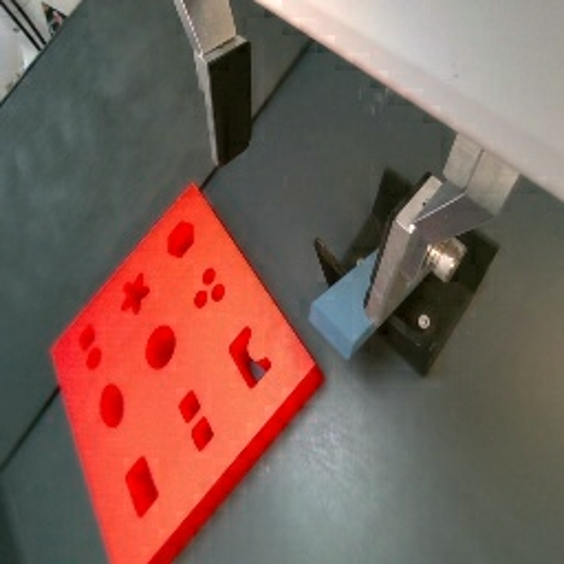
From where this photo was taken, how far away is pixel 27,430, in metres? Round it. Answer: 0.45 metres
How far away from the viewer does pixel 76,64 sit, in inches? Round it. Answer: 16 inches
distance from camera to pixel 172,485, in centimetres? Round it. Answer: 31 centimetres
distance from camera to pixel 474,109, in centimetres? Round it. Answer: 6 centimetres
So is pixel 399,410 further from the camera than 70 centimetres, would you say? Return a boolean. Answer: false
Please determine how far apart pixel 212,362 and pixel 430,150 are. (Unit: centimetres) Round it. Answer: 30 centimetres
